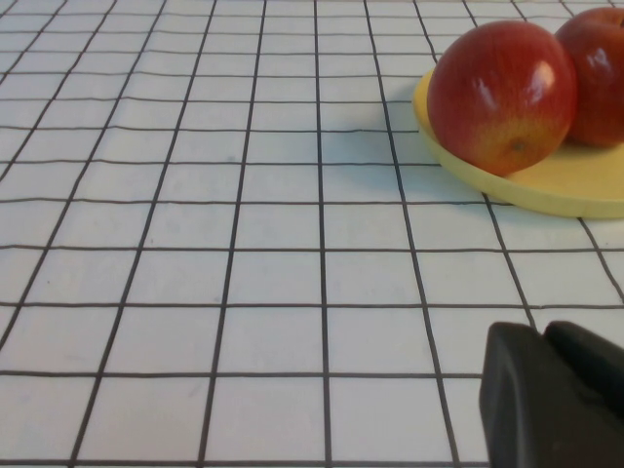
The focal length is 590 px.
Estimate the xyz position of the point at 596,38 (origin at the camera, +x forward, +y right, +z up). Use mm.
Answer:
(333, 162, 114)

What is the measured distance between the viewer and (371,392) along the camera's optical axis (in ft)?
0.809

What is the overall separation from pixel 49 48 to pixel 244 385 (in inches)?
14.99

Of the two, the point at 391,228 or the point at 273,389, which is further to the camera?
the point at 391,228

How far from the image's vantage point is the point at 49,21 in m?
0.535

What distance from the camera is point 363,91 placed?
44.2cm

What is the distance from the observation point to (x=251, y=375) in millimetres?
253

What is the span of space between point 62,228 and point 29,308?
5.9 cm

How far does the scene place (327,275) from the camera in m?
0.298

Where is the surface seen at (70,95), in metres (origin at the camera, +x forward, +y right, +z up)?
(0.436, -0.174, 0.108)

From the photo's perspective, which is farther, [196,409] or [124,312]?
[124,312]

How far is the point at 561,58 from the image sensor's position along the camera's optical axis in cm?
30.9

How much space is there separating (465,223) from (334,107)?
5.74 inches

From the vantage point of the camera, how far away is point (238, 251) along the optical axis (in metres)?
0.311

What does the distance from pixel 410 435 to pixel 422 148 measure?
0.206m

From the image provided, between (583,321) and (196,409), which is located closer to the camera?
(196,409)

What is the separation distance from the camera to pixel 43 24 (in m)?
0.530
